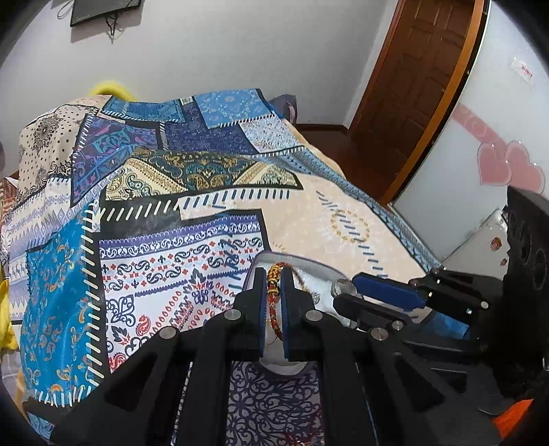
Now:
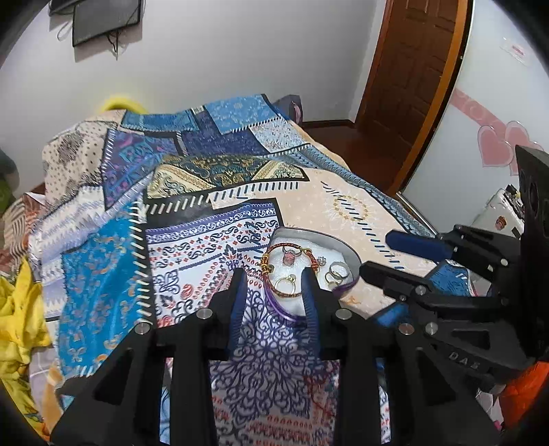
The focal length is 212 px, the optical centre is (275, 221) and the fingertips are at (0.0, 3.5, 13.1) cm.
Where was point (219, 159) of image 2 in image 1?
[197, 156]
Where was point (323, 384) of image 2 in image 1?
[308, 442]
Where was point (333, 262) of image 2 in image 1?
[328, 298]
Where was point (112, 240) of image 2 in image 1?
[63, 249]
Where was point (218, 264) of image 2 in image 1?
[182, 295]
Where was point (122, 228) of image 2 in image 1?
[74, 236]
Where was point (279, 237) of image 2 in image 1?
[263, 262]
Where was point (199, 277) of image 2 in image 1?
[158, 309]
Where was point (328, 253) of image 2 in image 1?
[322, 285]
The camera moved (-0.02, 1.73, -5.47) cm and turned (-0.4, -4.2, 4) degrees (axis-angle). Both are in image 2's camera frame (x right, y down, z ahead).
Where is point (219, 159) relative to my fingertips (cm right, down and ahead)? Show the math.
Same point in image 1: (197, 156)
Lens distortion: small
Corrected for the turn = (197, 156) rotated by (0.4, 4.2, -4) degrees = (210, 161)
Shift in x = 210 - 219 = -9 px, too small to triangulate
Estimated depth ≈ 30.5 cm
Right of the camera ≈ -8.4 cm
Down from the camera ≈ -9.4 cm
Offset = (right, down, depth) - fingertips = (-8.4, -9.4, 30.5) - (0.0, 3.5, 13.1) = (-8.4, -12.9, 17.4) cm
If I closed now, would that point be between the fingertips? no
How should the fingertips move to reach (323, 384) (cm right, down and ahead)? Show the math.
Same point in image 1: (308, 442)
Lens distortion: too large to triangulate
Estimated depth ≈ 14.2 cm
Right of the camera ≈ 4.3 cm
Down from the camera ≈ 14.4 cm
Offset = (right, down, depth) - fingertips = (4.3, 14.4, 14.2) - (0.0, 3.5, 13.1) = (4.3, 10.9, 1.1) cm
If I closed now, would that point be between the fingertips? no
